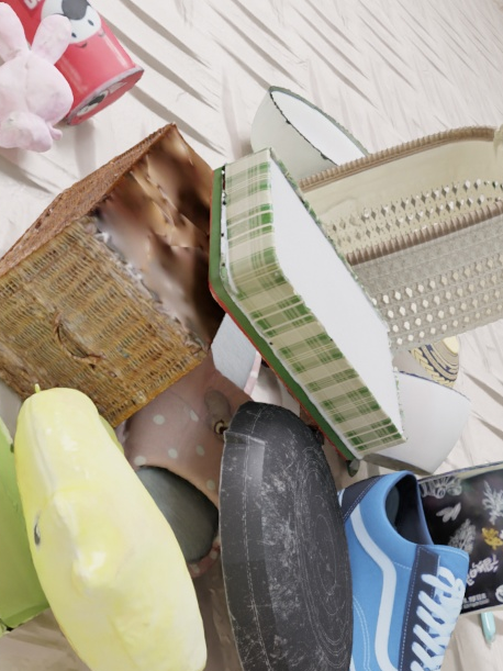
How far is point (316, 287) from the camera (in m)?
0.63
